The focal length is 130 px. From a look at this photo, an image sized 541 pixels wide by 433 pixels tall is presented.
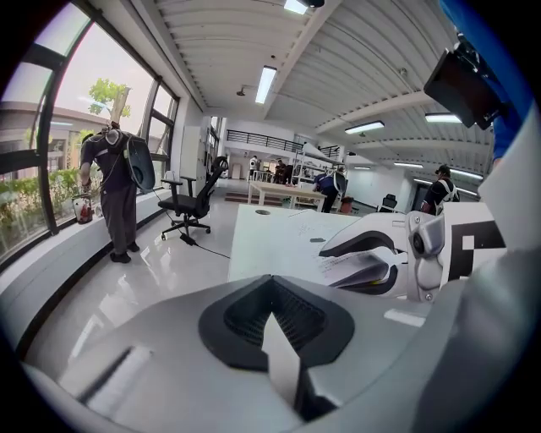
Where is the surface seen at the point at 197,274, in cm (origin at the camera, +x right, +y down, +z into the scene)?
(-69.6, 56.9, 107.1)

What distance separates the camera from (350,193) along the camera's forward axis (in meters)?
5.376

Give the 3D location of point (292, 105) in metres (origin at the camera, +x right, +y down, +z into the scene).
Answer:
(0.597, -2.847, 2.663)

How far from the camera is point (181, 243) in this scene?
4.626 ft

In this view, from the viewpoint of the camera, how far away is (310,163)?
4031 millimetres

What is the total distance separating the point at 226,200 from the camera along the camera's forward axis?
3.487 metres

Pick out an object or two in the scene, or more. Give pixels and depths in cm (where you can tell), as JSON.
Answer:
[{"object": "window", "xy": [74, 156]}, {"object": "office chair", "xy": [193, 202], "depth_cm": 150.3}]

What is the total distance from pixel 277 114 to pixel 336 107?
176.5cm

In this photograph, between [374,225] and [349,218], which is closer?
[374,225]

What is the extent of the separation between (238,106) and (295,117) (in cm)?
171.9

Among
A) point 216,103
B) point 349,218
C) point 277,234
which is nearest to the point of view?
point 277,234

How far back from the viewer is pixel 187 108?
2081 mm

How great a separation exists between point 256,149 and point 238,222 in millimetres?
5062

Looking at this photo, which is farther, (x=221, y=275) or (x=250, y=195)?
(x=250, y=195)

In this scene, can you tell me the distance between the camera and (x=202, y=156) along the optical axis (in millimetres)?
2864

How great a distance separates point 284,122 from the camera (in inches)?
142.42

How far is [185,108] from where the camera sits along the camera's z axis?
6.746 feet

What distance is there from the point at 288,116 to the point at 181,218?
13.076 feet
